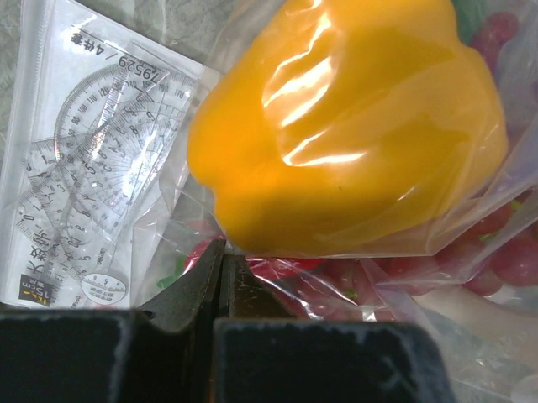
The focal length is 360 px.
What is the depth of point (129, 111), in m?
0.153
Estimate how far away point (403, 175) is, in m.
0.090
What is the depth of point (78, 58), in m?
0.145
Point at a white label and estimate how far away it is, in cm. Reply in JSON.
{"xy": [104, 289], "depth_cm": 20.4}
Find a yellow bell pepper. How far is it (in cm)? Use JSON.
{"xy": [350, 136], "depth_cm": 8.9}
